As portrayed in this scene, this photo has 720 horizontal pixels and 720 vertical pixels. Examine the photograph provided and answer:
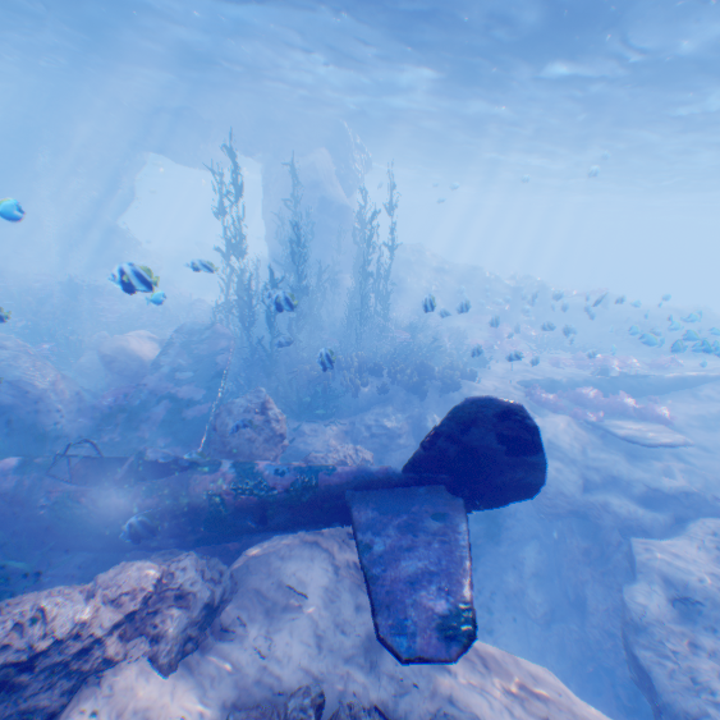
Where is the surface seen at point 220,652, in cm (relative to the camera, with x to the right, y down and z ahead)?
(-172, 362, 515)

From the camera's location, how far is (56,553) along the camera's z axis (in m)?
6.91

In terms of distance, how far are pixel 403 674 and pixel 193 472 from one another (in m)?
3.95

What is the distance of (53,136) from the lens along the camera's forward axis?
83.8 ft

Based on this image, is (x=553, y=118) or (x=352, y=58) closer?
(x=352, y=58)

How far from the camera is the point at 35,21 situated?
637 inches

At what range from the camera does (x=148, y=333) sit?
14295mm

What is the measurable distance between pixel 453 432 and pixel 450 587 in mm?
1984

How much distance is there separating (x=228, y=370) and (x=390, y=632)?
13122 mm

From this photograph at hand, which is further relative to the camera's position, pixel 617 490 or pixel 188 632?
pixel 617 490

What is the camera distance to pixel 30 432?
978 cm

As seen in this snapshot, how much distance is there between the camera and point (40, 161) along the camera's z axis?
1040 inches

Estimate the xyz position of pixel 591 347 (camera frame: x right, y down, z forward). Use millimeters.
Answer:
(14160, -789, 24845)

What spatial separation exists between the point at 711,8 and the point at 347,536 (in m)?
17.1

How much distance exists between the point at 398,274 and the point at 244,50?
15619 millimetres

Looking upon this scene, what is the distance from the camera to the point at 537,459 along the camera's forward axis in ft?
19.2

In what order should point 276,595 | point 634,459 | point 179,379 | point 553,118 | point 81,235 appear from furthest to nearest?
point 81,235 → point 553,118 → point 634,459 → point 179,379 → point 276,595

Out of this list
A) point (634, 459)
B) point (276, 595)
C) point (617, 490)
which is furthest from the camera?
point (634, 459)

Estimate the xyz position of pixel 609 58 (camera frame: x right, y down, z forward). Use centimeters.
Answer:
(921, -1114, 1477)

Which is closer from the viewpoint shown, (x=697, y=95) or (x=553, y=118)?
(x=697, y=95)

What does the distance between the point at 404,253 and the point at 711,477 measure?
73.1 ft

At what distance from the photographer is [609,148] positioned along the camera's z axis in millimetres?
26824

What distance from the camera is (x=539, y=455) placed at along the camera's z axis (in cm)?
582
